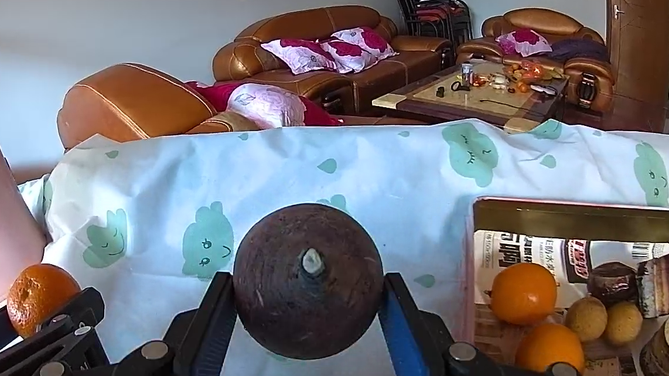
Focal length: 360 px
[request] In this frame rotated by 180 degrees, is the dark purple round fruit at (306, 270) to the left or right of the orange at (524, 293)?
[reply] right
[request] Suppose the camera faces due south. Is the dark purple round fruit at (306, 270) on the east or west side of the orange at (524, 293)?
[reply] east
